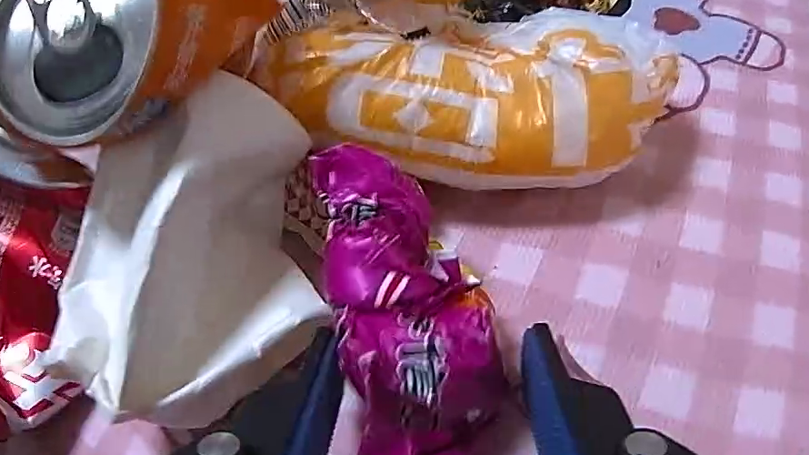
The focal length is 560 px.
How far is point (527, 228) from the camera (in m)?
0.161
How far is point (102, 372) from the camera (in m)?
0.106
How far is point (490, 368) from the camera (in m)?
0.116
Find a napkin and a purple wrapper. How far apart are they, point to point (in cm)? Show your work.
Napkin: at (184, 300), depth ≈ 11.5 cm
Purple wrapper: at (416, 350), depth ≈ 10.9 cm
Difference across the image ≈ 5.3 cm
Depth difference = 11.5 - 10.9 = 0.6 cm
Distance = sqrt(difference across the image^2 + depth difference^2) = sqrt(5.3^2 + 0.6^2) = 5.3 cm
